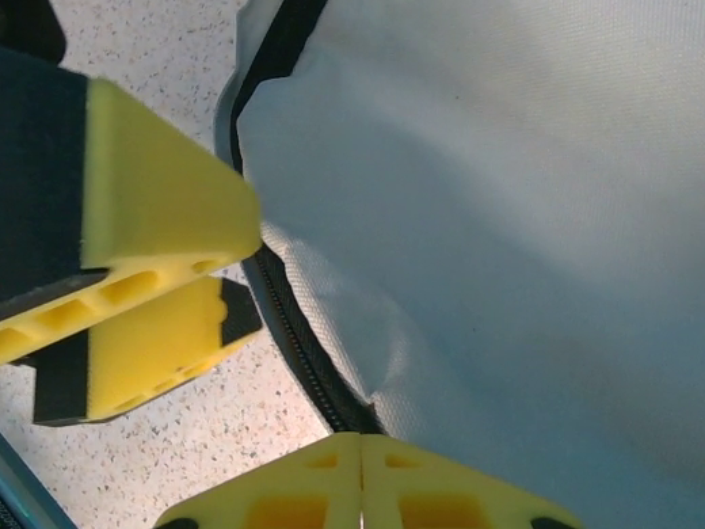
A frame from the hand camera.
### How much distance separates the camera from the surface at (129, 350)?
about 17.1 cm

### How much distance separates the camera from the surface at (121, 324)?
about 17.4 cm

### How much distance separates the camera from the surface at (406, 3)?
about 21.5 cm

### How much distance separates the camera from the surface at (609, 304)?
about 18.0 cm

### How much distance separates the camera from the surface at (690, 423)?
about 16.2 cm

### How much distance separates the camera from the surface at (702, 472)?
about 15.9 cm

